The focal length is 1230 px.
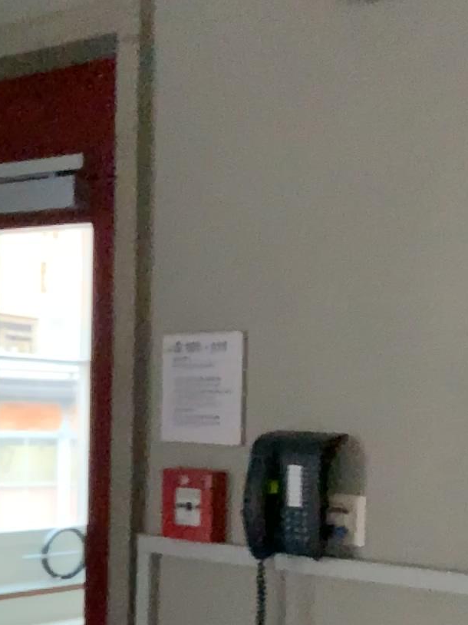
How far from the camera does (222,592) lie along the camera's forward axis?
89.2 inches

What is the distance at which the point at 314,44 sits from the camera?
2.20m

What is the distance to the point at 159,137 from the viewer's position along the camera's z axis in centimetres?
246

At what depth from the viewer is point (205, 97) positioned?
238 cm

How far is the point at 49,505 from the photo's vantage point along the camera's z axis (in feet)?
14.7

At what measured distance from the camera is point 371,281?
208 centimetres

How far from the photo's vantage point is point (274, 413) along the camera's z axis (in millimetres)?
2215

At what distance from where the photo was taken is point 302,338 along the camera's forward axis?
218 cm

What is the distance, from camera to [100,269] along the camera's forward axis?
99.0 inches
